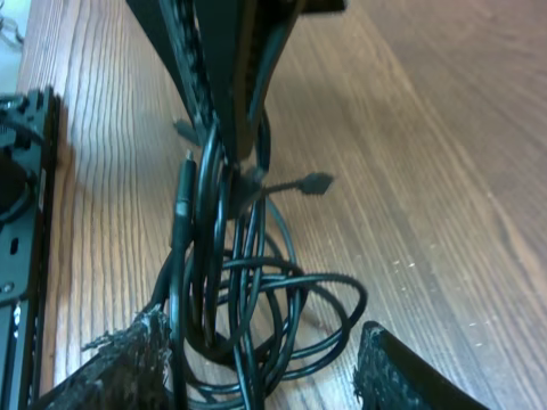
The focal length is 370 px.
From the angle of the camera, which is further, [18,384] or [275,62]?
[18,384]

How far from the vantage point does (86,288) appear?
0.293 m

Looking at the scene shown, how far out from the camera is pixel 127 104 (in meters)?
0.399

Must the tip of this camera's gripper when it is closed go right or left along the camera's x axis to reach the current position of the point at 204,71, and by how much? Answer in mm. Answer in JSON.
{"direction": "left", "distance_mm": 20}

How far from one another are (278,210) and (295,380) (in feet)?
0.427

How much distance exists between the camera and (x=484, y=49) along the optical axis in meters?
0.377

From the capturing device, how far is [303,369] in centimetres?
23.9

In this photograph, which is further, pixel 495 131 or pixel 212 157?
pixel 495 131

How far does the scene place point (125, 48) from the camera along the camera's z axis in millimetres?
451

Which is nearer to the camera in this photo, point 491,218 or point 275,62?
point 275,62

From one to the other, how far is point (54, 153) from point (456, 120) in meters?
0.389

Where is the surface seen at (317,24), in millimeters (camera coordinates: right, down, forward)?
(51, -210, 428)

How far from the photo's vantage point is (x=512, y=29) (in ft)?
1.269

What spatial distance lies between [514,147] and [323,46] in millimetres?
217

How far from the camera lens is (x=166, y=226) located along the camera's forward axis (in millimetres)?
314

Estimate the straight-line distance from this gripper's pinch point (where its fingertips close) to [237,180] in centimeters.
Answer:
6.3

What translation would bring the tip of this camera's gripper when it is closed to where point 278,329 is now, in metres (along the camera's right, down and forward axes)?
(0.005, 0.044, 0.136)

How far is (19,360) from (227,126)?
243 mm

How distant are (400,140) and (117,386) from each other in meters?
0.315

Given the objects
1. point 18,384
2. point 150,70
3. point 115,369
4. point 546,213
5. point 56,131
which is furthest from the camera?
point 150,70

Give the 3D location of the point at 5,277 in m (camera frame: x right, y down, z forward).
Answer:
(-0.204, 0.055, 0.275)

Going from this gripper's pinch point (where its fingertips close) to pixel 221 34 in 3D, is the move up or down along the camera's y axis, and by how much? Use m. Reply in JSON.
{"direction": "up", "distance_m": 0.084}

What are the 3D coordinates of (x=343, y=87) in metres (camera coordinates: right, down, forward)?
(0.070, -0.119, 0.372)

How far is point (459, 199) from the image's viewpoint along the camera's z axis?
29.5 cm

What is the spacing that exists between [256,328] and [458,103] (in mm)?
272

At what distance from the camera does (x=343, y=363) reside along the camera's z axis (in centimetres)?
24.6

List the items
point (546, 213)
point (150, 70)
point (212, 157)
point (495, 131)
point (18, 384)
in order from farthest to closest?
point (150, 70), point (495, 131), point (546, 213), point (18, 384), point (212, 157)
